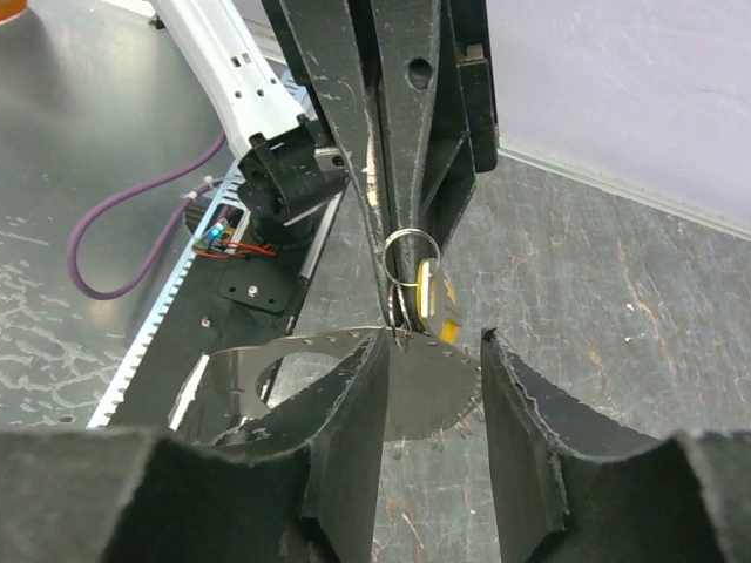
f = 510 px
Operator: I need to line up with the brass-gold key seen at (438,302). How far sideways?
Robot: Maybe 0.1 centimetres right.
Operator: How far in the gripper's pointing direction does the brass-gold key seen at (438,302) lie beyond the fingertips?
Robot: I'd say 2.1 centimetres.
